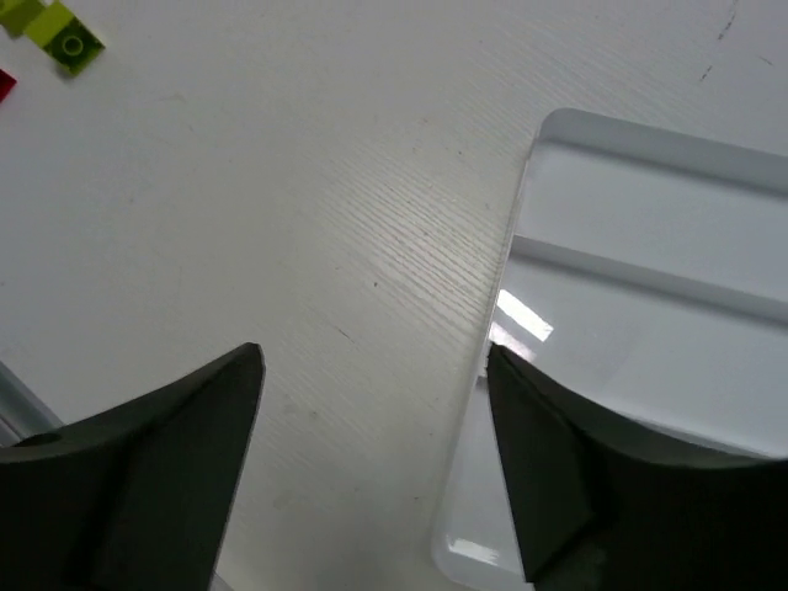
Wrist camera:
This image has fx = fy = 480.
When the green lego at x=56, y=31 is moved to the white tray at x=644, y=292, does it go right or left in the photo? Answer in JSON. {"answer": "right"}
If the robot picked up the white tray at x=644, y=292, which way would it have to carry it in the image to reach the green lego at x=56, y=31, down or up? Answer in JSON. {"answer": "up"}
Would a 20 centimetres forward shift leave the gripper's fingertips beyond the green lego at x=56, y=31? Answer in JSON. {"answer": false}
